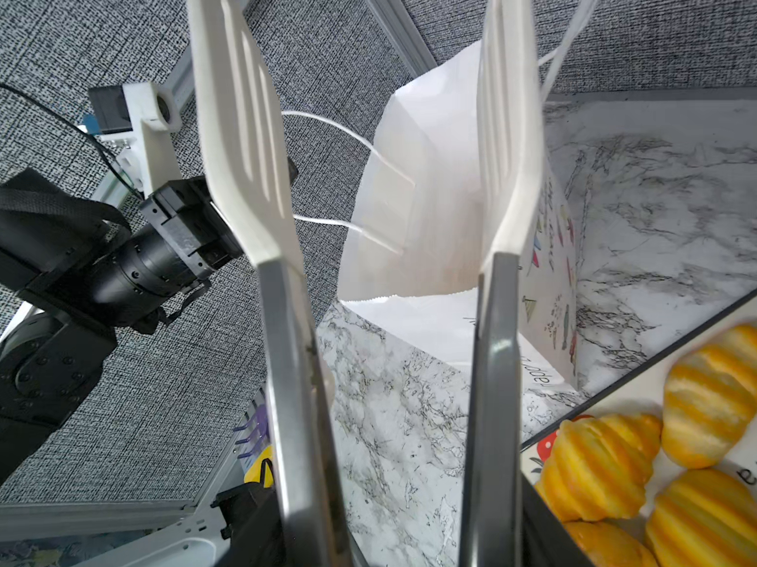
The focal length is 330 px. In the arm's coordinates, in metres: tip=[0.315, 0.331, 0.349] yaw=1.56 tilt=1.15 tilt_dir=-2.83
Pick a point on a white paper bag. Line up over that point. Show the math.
White paper bag: pixel (403, 209)
Where the gripper would land: (588, 496)
Offset right in the image ≈ -0.068 m
Offset up in the image ≈ 0.215 m
Image right, in the arm's axes = (cos(yaw), sin(yaw)) = (cos(1.56), sin(1.56)) = (0.011, 1.000)
Image up, in the arm's axes = (-sin(yaw), cos(yaw)) = (-1.000, 0.011)
Move = offset right · image right + offset up · image up = -0.068 · (0.011, 1.000) + 0.215 · (-1.000, 0.011) = (-0.216, -0.066) m
New position = tip + move = (0.315, 0.331) + (-0.216, -0.066) = (0.099, 0.265) m
Length of the move = √((-0.216)² + (-0.066)²) = 0.226 m
Lined up before moving (within 0.02 m)? 0.226 ≥ 0.02, so no
